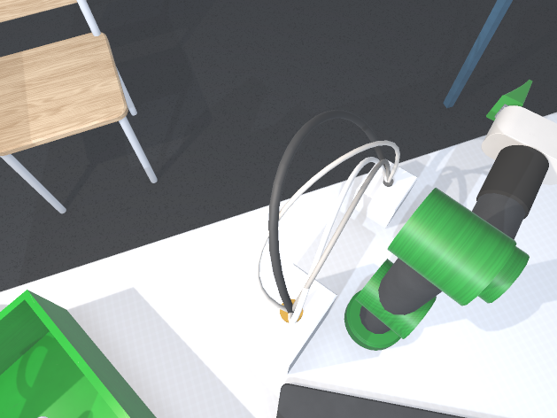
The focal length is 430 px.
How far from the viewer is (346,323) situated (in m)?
0.640

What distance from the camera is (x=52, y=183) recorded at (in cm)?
176.4

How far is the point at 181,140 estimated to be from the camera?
185.9 cm

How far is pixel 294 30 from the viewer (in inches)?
84.69

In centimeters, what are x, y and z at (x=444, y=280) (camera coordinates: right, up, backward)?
(12.6, -5.4, -33.2)

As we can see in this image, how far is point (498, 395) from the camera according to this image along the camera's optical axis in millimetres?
618

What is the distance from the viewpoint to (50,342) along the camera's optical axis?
641 millimetres

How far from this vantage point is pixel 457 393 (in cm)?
61.9

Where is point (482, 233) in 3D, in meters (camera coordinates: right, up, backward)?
(0.151, -0.017, -0.323)

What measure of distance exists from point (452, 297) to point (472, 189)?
472 millimetres

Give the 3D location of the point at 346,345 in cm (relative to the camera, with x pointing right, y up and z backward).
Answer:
(10.0, -20.1, -64.5)

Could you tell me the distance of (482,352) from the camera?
64.2 cm

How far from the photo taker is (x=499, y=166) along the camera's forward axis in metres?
0.496
